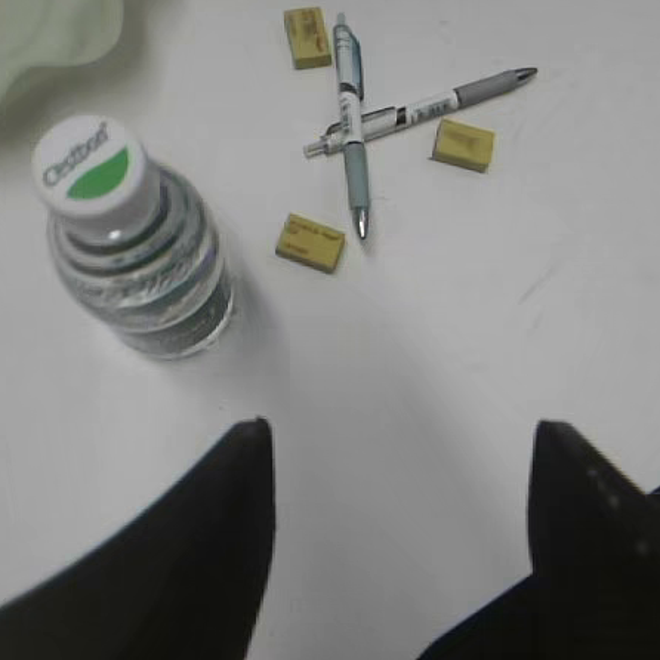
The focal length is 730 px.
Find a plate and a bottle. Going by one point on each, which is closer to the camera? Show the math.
Plate: at (21, 9), depth: about 40.8 cm
Bottle: at (136, 252), depth: about 24.3 cm
Depths: 24.3 < 40.8
Answer: bottle
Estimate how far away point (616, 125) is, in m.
0.432
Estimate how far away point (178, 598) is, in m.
0.073
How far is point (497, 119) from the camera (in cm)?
42.4
